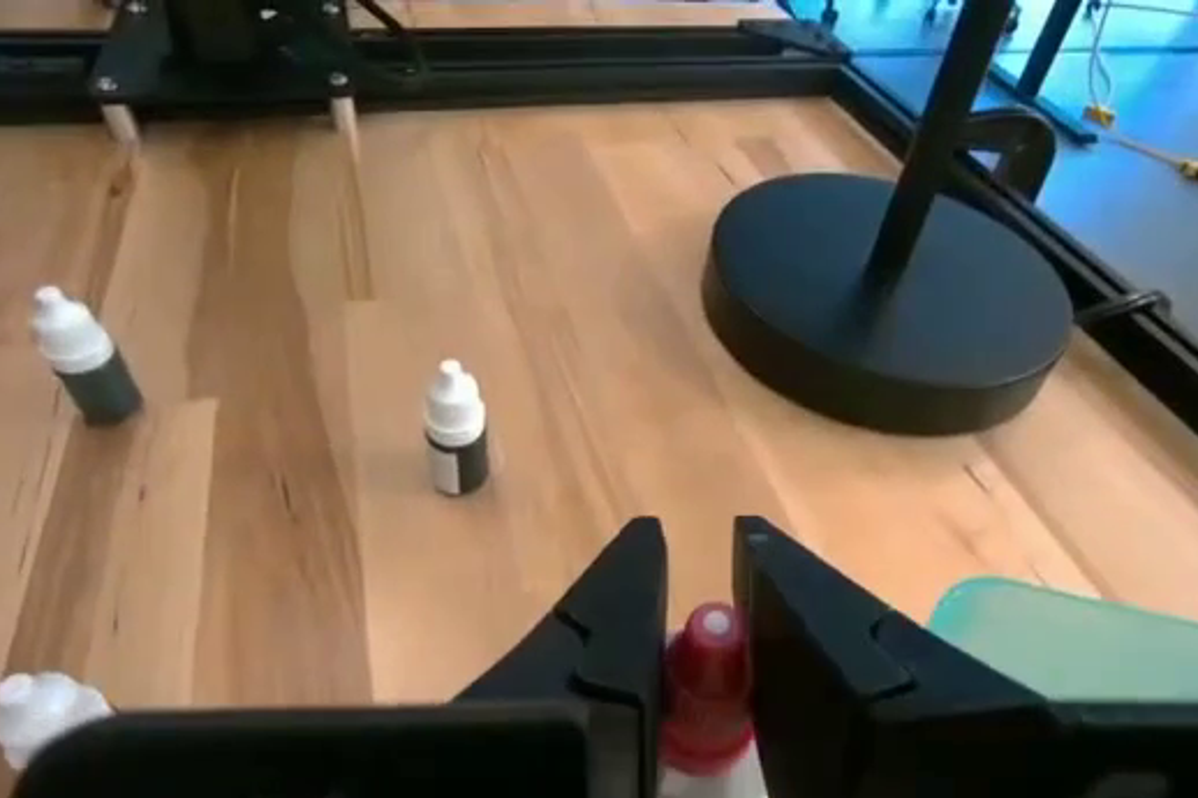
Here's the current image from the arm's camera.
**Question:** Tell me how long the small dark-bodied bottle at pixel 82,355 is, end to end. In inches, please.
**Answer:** ~1.8 inches

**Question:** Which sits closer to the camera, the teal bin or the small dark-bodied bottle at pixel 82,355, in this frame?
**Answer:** the teal bin

